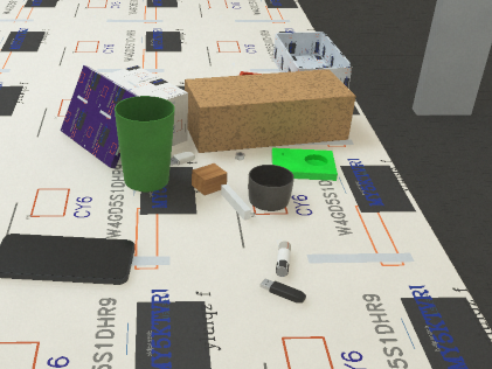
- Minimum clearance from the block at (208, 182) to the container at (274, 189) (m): 0.03
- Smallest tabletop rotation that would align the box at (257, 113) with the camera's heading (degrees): 72
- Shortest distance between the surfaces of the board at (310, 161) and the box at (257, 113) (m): 0.02
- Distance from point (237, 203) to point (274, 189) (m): 0.05
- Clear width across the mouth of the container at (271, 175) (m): 0.06
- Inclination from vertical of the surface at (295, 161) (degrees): 90
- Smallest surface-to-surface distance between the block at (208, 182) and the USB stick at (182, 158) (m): 0.05
